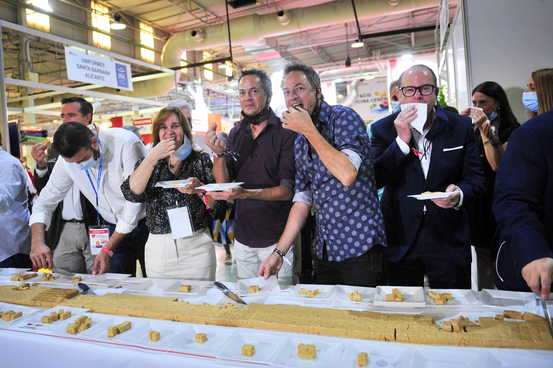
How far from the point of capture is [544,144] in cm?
129

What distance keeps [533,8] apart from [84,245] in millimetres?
3765

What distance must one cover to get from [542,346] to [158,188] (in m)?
1.80

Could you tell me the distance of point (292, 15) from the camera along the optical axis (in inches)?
340

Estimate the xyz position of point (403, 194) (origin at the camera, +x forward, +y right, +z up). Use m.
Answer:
(1.86, 0.61, -0.05)

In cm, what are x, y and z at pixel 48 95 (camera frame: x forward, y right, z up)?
(973, -572, 222)

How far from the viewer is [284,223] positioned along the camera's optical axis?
218 cm

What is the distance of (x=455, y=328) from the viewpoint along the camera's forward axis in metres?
1.08

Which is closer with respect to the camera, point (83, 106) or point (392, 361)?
point (392, 361)

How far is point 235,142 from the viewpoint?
7.72 feet

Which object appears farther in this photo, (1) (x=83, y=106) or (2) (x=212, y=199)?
(1) (x=83, y=106)

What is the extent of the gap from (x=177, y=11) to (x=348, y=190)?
9976mm

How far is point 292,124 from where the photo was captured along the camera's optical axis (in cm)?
159

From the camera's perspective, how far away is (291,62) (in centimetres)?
178

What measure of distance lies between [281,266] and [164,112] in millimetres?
1081

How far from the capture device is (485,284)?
2.76 metres

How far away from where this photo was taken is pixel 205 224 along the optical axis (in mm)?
2176

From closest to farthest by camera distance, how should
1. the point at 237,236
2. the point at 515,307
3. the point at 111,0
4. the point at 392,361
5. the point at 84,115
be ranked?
the point at 392,361 → the point at 515,307 → the point at 237,236 → the point at 84,115 → the point at 111,0

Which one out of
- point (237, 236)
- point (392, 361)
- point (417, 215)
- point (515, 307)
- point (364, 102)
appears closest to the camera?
point (392, 361)

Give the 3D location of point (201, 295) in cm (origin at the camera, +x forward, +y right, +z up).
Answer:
(161, -31, -46)

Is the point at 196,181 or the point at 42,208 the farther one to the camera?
the point at 42,208

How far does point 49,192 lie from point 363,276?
6.71 ft

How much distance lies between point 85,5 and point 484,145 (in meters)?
9.51
